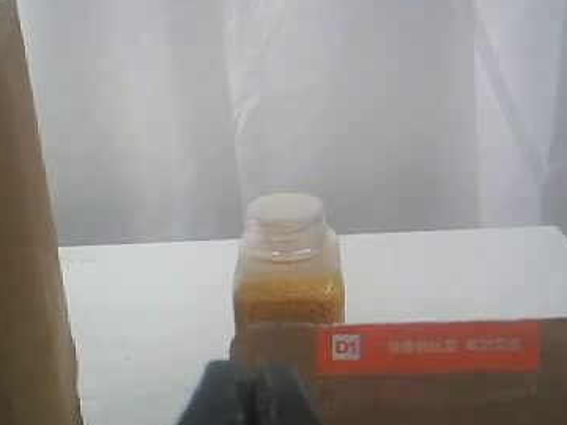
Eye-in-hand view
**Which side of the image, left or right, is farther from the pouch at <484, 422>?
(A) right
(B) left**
B

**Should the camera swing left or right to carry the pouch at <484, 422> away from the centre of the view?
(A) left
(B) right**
A

